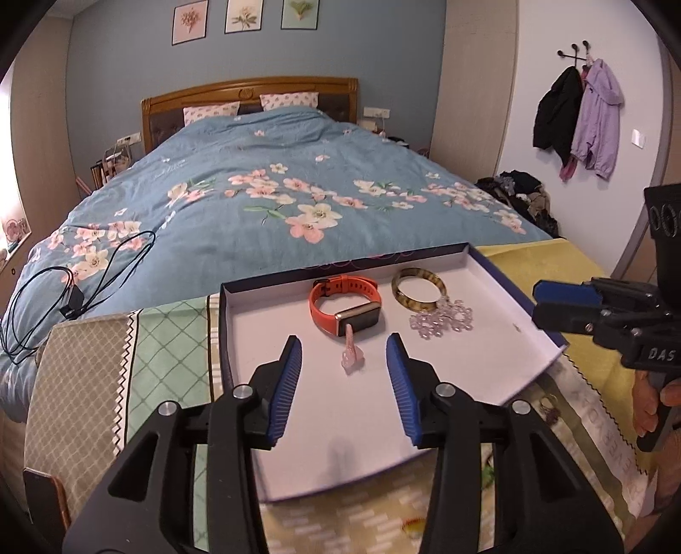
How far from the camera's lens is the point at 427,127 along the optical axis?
7.423ft

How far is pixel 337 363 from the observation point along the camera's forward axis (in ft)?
0.664

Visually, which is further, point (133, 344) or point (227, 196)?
point (227, 196)

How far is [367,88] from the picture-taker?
6.163ft

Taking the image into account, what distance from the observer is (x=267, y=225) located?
0.456m

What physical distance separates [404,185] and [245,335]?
0.779 m

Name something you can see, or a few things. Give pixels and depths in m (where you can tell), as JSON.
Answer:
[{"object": "orange smartwatch", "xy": [347, 304]}, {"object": "brown bangle", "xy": [419, 290]}, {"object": "small pink charm", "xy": [350, 356], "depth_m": 0.195}, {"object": "clear bead bracelet", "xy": [442, 321]}, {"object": "black cable", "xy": [64, 293]}, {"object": "shallow white box lid", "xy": [297, 409]}]

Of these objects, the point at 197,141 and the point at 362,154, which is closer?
the point at 362,154

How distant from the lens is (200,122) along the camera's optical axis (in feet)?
4.566

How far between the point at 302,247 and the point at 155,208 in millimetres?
534

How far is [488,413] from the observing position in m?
0.067

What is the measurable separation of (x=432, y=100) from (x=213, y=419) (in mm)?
2837

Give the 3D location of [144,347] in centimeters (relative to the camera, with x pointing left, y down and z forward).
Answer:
(18.7, 6.9, 18.6)

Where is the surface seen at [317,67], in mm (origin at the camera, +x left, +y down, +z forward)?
(214, -1701, 1649)

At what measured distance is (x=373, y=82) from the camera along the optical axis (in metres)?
1.850

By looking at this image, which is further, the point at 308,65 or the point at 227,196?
the point at 308,65

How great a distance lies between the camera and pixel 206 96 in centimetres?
146.3

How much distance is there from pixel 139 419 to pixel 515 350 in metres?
0.346
